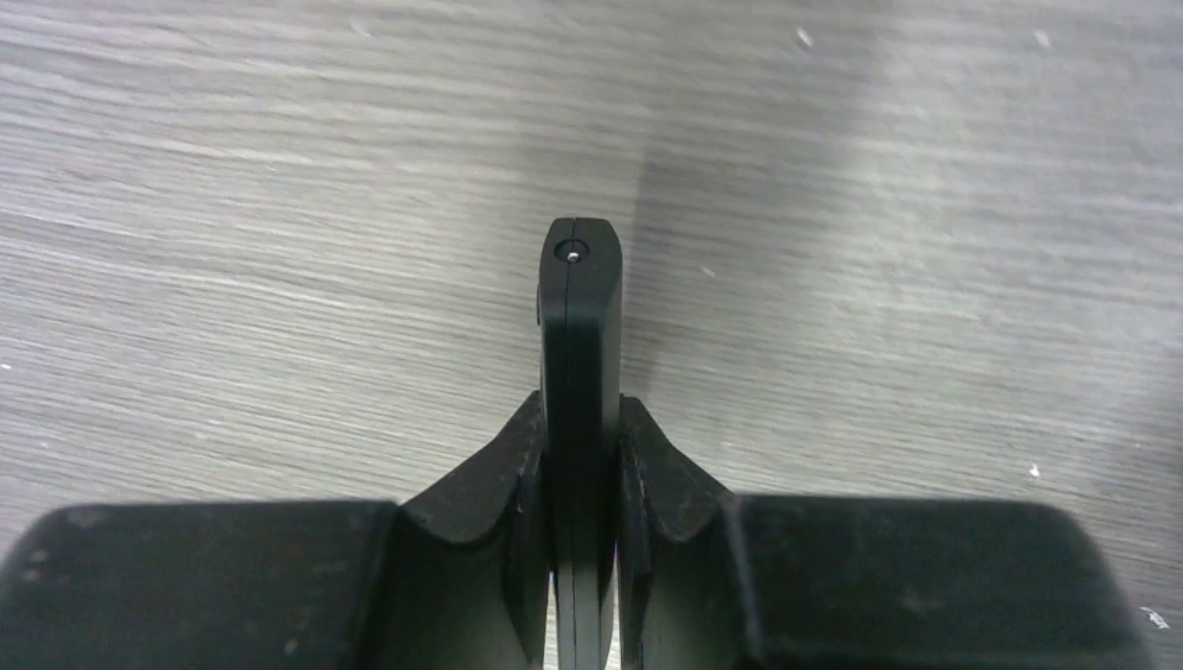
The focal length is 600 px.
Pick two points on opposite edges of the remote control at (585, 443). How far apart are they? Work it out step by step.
Physical span ~ 1.2 cm
Opposite edges: (546, 443), (617, 443)
Apparent span = 617 - 546 = 71 px
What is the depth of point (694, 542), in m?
0.041
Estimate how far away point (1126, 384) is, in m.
0.140
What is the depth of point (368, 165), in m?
0.147
